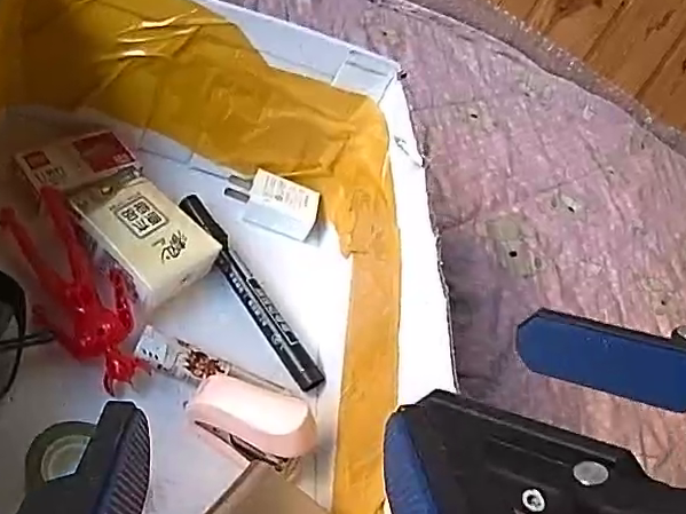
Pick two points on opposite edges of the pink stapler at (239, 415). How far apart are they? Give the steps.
Real size ~ 6.2 cm
Opposite edges: (191, 397), (317, 445)
Size in the image = sqrt((317 - 191)**2 + (445 - 397)**2) = 135 px
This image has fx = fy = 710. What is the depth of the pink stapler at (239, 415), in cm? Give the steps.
Depth = focal length * real size / size in the image = 710 * 6.2 / 135 = 32.6 cm
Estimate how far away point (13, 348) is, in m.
0.31
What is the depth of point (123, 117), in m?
0.43
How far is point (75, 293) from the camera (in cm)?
34.3
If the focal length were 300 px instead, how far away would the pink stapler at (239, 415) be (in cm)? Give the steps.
Depth = focal length * real size / size in the image = 300 * 6.2 / 135 = 13.8 cm
